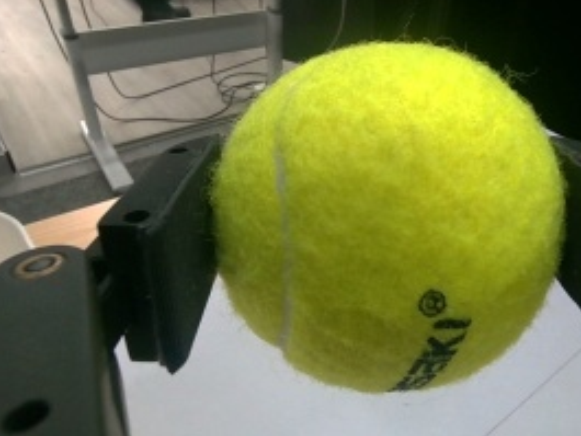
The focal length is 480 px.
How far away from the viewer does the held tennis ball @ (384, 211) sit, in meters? 0.07 meters
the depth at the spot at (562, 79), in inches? 48 inches
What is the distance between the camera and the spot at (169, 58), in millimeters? 1830 millimeters
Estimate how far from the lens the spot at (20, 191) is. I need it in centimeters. 160 centimeters
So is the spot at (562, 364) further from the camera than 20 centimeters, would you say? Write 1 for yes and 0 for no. 1
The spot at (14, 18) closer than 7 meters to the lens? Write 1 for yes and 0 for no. 1
